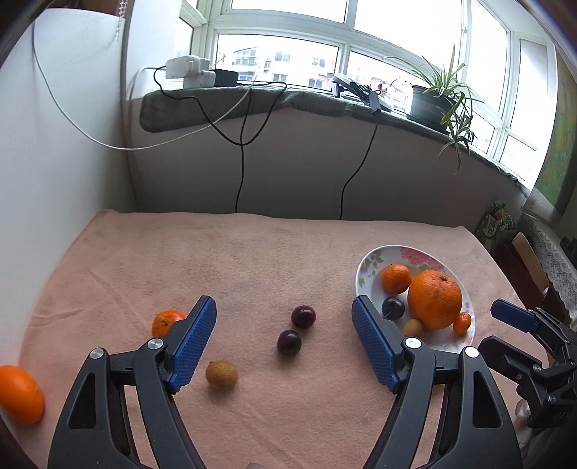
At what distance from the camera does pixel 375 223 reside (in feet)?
1.25

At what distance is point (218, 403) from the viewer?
0.14m

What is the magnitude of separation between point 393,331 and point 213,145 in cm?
42.9

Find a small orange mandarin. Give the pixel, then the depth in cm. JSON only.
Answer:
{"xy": [166, 321], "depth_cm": 16.4}

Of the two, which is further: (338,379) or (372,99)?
(372,99)

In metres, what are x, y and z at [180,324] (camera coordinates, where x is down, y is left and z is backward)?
(0.037, 0.045, -0.084)

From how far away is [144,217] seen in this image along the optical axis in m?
0.31

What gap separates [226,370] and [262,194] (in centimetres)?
38.0

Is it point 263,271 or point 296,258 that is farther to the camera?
point 296,258

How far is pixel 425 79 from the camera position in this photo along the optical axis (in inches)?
15.59

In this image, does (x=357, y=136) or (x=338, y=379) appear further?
(x=357, y=136)

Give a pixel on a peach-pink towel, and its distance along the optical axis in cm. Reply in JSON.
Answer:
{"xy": [252, 260], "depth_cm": 27.7}

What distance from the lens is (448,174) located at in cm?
49.0

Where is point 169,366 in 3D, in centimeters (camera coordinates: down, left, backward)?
(4.5, 4.0, -6.1)

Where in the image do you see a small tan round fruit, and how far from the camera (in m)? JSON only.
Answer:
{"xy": [221, 375], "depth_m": 0.144}

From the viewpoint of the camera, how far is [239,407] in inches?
5.56

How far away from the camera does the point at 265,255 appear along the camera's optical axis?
0.29 meters

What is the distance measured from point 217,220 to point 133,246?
13.4 centimetres

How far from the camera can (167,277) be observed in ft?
0.77

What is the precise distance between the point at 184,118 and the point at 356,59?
1.09 meters
